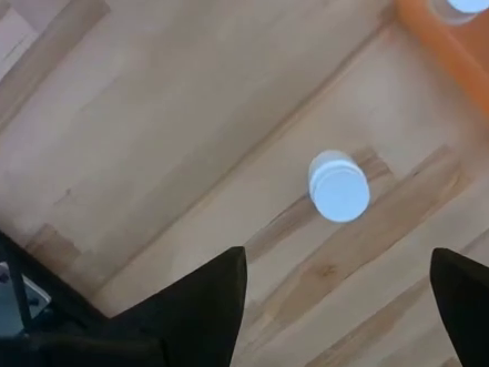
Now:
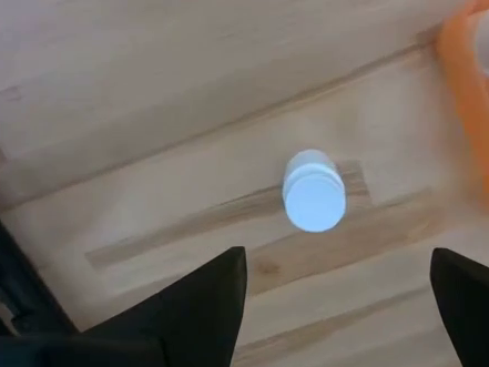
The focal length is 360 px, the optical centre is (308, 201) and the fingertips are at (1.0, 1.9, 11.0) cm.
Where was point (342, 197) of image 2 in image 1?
[364, 183]
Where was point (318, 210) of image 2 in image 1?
[347, 200]
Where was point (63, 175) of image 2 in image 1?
[129, 249]
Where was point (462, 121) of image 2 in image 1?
[451, 74]
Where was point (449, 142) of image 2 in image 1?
[446, 98]
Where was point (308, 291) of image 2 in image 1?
[369, 278]
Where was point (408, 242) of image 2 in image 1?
[444, 202]
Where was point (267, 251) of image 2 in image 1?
[321, 253]
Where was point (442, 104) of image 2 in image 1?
[427, 66]
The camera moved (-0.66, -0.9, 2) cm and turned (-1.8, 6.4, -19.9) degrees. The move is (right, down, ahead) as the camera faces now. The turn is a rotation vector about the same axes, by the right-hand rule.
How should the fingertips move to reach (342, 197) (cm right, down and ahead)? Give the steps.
Same point in image 1: (364, 183)
Lens distortion: small
Corrected for the turn = (364, 183) rotated by (1.8, -6.4, 19.9) degrees = (329, 185)
Shift in x = 329 - 342 = -13 px
Pixels from centre = 329 - 308 = 21 px
Depth = (focal length * move right - pixels from centre * move ahead) / shift = (360 * (-0.66) - 21 * 2) / (-13) = (-237.6 - 42) / (-13) = -279.6 / (-13) = 21.5 cm
Right of the camera = (x - centre x) * depth / focal length = (342 - 308) * 21.5 / 360 = 2.0 cm
Down from the camera = (y - centre y) * depth / focal length = (197 - 201) * 21.5 / 360 = -0.2 cm
From the fingertips = (right, down, depth) - fingertips = (2.0, -0.2, 21.5) - (1.0, 1.9, 11.0) = (1.0, -2.1, 10.5) cm
Between the fingers? no
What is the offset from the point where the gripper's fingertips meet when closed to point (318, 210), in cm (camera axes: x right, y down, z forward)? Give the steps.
Same point in image 1: (347, 200)
Lens distortion: small
Corrected for the turn = (347, 200) rotated by (1.8, -6.4, 19.9) degrees = (307, 195)
Shift in y = 195 - 210 = -15 px
Pixels from centre = 195 - 201 = -6 px
Depth = (focal length * move down - pixels from centre * move ahead) / shift = (360 * (-0.9) - (-6) * 2) / (-15) = (-324 - (-12)) / (-15) = -312 / (-15) = 20.8 cm
Right of the camera = (x - centre x) * depth / focal length = (318 - 308) * 20.8 / 360 = 0.6 cm
Down from the camera = (y - centre y) * depth / focal length = (210 - 201) * 20.8 / 360 = 0.5 cm
From the fingertips = (right, down, depth) - fingertips = (0.6, 0.5, 20.8) - (1.0, 1.9, 11.0) = (-0.4, -1.4, 9.8) cm
Between the fingers? no
